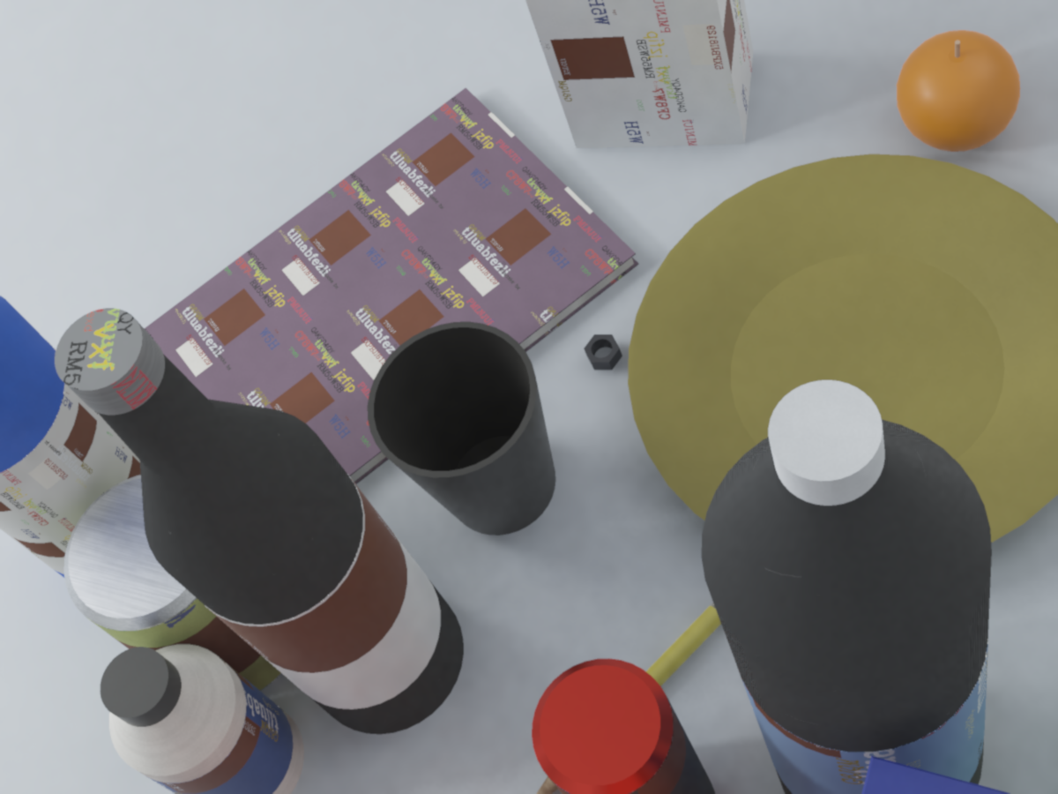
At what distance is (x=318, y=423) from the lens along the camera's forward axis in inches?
32.65

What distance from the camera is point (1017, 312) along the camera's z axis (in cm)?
77.1

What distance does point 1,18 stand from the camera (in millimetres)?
1042

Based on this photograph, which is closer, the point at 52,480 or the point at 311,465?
the point at 311,465

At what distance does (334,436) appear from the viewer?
82.3 cm

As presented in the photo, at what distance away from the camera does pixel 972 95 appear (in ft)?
2.57

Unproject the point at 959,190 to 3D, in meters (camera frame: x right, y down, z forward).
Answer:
(0.212, -0.102, 0.797)

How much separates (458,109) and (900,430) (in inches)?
18.55

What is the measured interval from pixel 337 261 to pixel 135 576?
24.2 centimetres

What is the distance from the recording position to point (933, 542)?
1.522ft

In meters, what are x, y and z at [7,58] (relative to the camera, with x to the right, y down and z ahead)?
(-0.329, -0.213, 1.023)

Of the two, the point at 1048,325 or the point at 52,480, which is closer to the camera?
the point at 52,480

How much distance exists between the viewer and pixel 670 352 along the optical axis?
796 mm

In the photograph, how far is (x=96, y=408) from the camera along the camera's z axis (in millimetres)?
519

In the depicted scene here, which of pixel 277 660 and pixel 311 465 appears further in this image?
pixel 277 660

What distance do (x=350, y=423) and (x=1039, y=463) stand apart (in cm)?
33.5

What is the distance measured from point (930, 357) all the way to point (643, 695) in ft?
0.88

